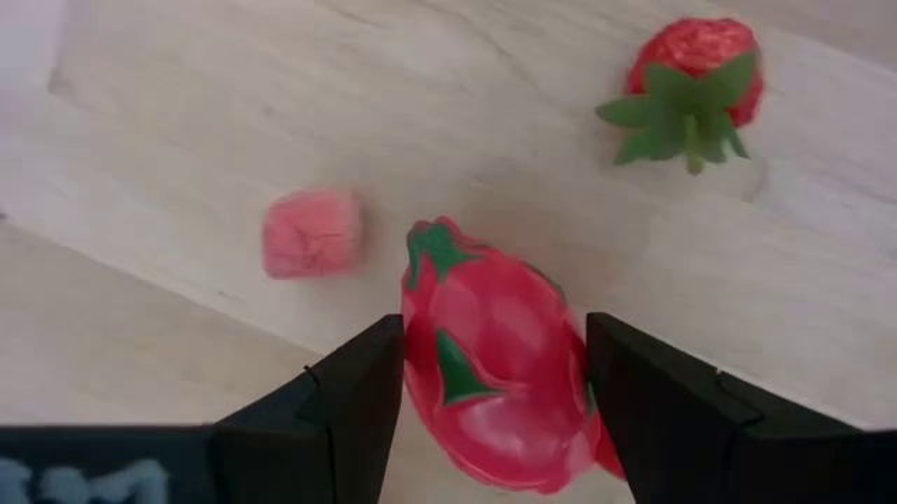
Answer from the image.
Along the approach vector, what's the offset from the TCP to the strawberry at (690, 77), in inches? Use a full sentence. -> The axial distance from the jaws to the strawberry at (690, 77) is 0.6 inches.
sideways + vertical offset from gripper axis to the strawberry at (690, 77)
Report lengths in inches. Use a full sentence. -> Lining up the fingers on the strawberry at (690, 77) means moving them 1.7 inches right and 2.3 inches up.
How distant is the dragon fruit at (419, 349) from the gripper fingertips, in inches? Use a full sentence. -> The distance separating the dragon fruit at (419, 349) from the fingertips is 0.7 inches.
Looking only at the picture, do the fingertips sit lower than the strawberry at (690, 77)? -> Yes.
